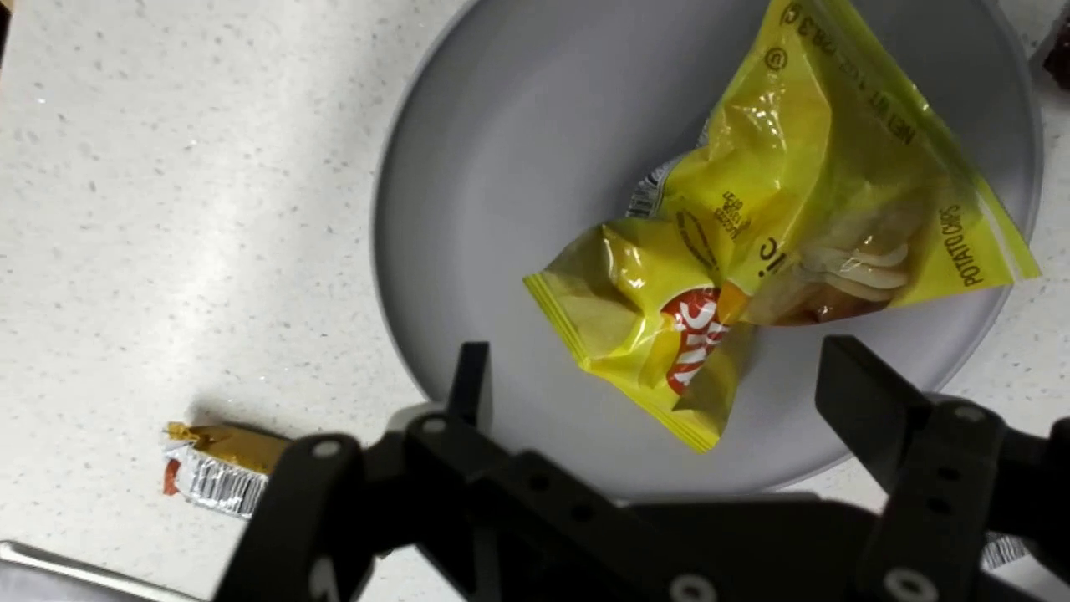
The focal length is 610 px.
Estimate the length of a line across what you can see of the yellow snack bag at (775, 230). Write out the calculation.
Real size ≈ 14.3 cm
Edge pixels: (585, 369), (936, 115)
Size in the image = √((936 − 585)² + (369 − 115)²) = 433 px
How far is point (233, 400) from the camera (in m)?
0.298
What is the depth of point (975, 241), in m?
0.200
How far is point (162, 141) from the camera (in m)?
0.240
